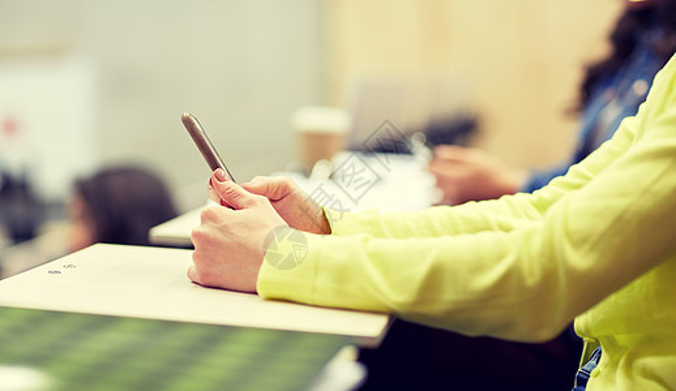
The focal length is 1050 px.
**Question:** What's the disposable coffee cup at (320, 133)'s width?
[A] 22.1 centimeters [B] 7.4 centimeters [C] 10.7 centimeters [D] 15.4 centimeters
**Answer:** [C] 10.7 centimeters

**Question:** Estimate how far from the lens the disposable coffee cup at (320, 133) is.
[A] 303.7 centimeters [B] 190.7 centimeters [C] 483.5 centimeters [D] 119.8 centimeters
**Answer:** [B] 190.7 centimeters

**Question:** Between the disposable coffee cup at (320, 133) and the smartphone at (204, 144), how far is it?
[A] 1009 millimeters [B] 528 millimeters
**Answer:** [A] 1009 millimeters

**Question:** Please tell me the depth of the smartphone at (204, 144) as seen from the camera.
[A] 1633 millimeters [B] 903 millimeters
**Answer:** [B] 903 millimeters

